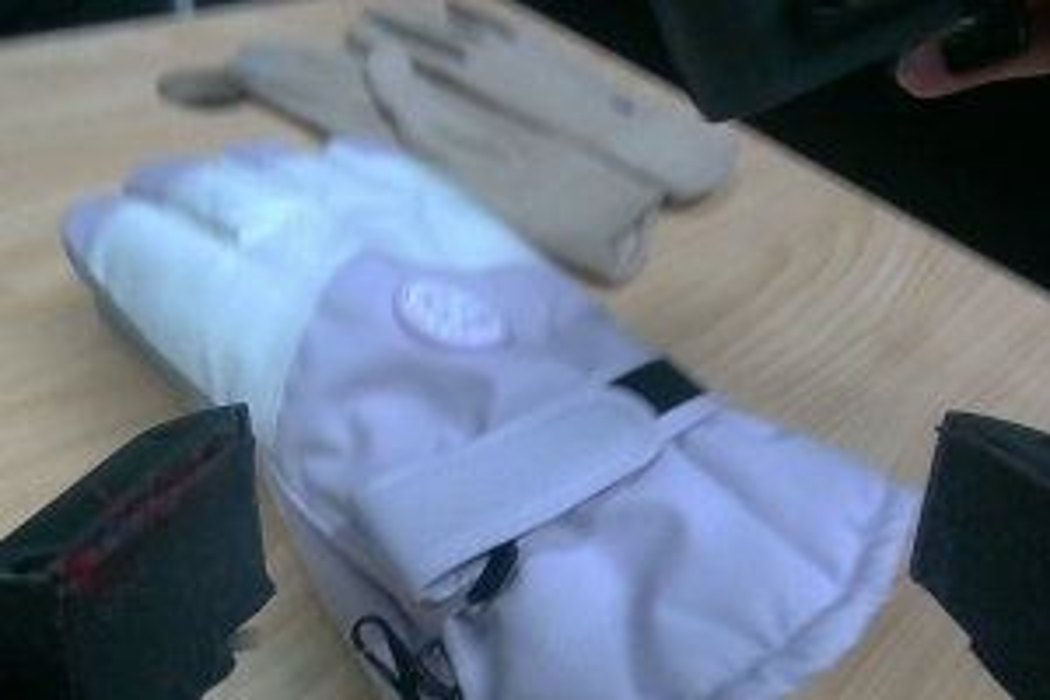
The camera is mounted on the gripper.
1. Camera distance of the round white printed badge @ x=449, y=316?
0.183 m
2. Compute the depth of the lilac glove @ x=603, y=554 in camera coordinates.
0.151 m
